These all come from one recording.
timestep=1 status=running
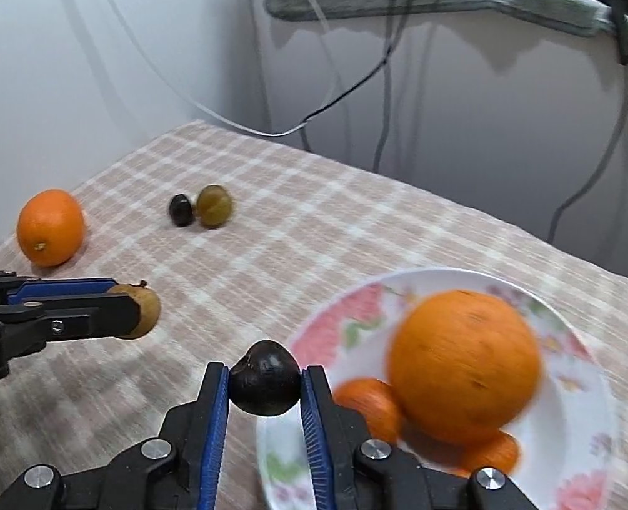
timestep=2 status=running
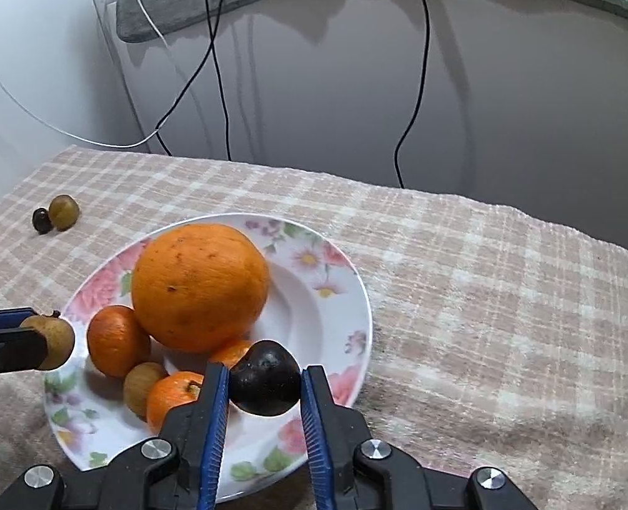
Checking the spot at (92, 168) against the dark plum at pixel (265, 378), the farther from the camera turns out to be the spot at (92, 168).
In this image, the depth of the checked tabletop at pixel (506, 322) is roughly 21 cm.
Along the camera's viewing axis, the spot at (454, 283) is 23 cm out.
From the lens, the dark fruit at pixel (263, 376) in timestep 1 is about 11 cm away.
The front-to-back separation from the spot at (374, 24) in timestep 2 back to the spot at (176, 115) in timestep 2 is 21 cm.
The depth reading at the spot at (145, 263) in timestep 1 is 28 cm.
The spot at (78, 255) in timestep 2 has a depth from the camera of 29 cm.
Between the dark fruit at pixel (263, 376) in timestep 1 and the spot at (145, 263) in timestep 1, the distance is 21 cm.
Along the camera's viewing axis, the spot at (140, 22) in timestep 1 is 38 cm out.
